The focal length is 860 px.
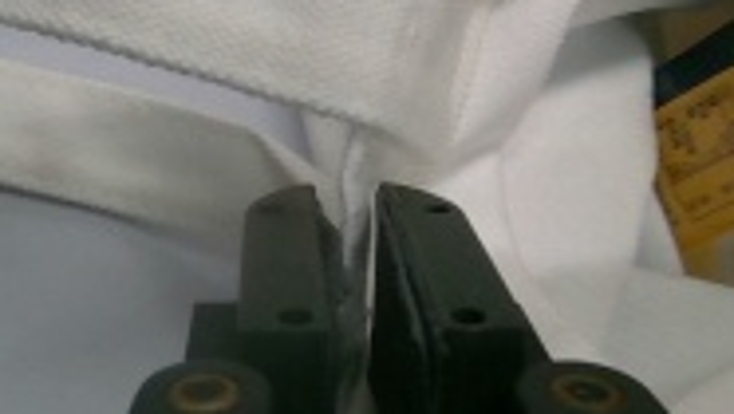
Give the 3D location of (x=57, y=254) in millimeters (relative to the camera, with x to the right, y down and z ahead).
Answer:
(-57, 9, 152)

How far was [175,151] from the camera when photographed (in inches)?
6.41

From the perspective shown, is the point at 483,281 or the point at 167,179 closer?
the point at 483,281

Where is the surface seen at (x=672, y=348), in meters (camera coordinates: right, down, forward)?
(0.048, 0.023, 0.142)

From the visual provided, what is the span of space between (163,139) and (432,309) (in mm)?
96

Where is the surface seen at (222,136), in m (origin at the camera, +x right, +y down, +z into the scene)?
(-0.028, -0.014, 0.165)

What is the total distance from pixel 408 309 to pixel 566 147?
8.1 cm

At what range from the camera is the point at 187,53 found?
0.07 metres

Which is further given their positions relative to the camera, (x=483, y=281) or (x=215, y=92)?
(x=215, y=92)

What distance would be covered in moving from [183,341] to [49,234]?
32 mm

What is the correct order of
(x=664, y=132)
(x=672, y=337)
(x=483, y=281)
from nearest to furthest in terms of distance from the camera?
(x=483, y=281), (x=672, y=337), (x=664, y=132)

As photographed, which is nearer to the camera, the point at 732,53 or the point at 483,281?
the point at 483,281

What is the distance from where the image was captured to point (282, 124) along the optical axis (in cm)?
18.1

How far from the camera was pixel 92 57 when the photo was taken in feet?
0.56

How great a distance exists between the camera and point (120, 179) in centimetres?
15.9

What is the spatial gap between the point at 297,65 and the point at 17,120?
0.308ft

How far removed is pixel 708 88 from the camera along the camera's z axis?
16.2 cm

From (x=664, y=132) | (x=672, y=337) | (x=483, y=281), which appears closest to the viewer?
(x=483, y=281)

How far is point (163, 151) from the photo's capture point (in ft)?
0.53

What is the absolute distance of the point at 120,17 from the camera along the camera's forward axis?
7.0cm

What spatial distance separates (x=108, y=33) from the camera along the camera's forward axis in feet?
0.23

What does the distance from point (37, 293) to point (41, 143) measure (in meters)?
0.03

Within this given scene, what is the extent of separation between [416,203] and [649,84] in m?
0.09
